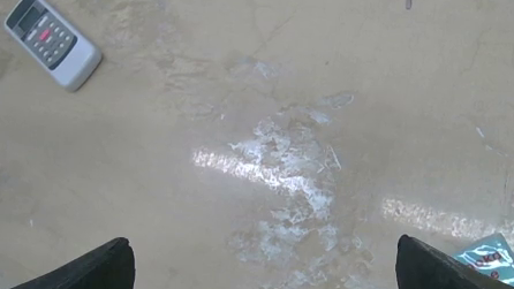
The forward offset of the remote from the gripper's fingertips along the approach axis is 0.340 m.
From the hand's current position, the remote is to the left.
